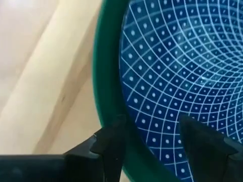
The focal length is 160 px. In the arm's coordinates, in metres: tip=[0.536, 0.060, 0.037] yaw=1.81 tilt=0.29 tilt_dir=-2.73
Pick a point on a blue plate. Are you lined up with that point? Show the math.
Blue plate: at (218, 76)
Where the gripper would land: (153, 115)
Error right in the image ≈ 0.053 m
Error up in the image ≈ 0.030 m
Image right, in the arm's axes = (cos(yaw), sin(yaw)) = (cos(1.81), sin(1.81)) = (-0.237, 0.972)
Image up, in the arm's axes = (-sin(yaw), cos(yaw)) = (-0.972, -0.237)
Move = error right × image right + error up × image up = 0.053 × (-0.237, 0.972) + 0.030 × (-0.972, -0.237) = (-0.042, 0.044) m
Target = tip + move = (0.536, 0.060) + (-0.042, 0.044) = (0.494, 0.104) m
Length of the move = √((-0.042)² + 0.044²) = 0.061 m
Lined up (within 0.02 m)? 0.061 ≥ 0.02, so no
